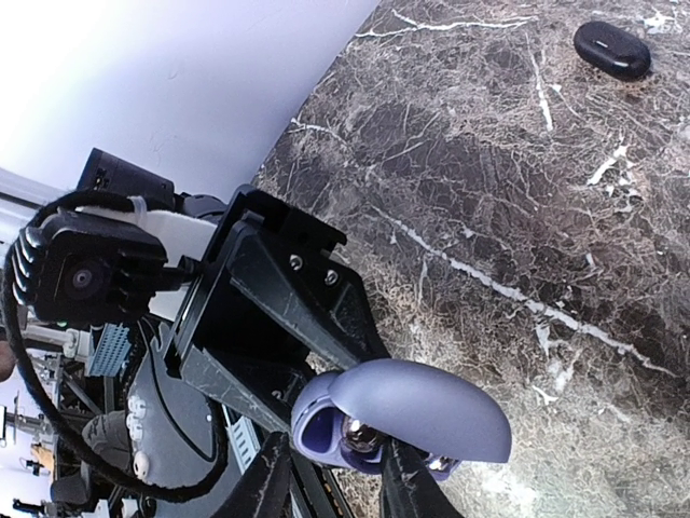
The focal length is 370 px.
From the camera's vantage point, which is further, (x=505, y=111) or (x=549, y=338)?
(x=505, y=111)

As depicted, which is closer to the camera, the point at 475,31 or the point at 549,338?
the point at 549,338

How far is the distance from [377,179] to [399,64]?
0.15 metres

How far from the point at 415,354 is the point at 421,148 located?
0.18m

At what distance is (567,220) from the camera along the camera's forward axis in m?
0.21

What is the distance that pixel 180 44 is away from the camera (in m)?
0.43

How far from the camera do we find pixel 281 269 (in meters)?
0.13

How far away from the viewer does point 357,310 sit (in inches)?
6.03

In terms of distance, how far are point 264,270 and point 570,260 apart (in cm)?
18.5

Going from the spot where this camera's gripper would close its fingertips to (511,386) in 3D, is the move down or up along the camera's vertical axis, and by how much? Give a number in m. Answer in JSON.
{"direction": "down", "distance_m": 0.027}

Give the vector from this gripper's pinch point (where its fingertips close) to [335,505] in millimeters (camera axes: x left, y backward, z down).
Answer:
(-1, -174, 157)

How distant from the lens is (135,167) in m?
0.19

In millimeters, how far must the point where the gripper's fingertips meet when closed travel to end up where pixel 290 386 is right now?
72

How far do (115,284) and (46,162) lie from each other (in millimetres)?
522

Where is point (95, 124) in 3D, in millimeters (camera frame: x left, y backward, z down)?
(357, -447, -202)

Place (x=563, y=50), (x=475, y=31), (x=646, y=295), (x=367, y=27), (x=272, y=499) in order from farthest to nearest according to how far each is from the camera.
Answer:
(x=367, y=27) → (x=475, y=31) → (x=563, y=50) → (x=646, y=295) → (x=272, y=499)

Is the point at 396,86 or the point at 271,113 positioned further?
the point at 271,113

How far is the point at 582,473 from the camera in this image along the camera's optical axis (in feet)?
0.50

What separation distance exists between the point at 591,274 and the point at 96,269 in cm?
24.8

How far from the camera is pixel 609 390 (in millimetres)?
159

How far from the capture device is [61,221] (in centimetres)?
9.2

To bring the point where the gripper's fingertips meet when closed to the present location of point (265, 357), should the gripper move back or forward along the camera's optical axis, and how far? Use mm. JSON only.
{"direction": "forward", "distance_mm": 71}

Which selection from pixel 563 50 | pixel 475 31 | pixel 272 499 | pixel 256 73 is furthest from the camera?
pixel 256 73

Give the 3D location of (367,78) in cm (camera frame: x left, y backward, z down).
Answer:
(-4.0, -41.6, -22.3)

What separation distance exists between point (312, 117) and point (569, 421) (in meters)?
0.46

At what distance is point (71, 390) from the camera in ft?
9.15

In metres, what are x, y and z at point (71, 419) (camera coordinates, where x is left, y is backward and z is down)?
(2.297, -2.459, 1.388)
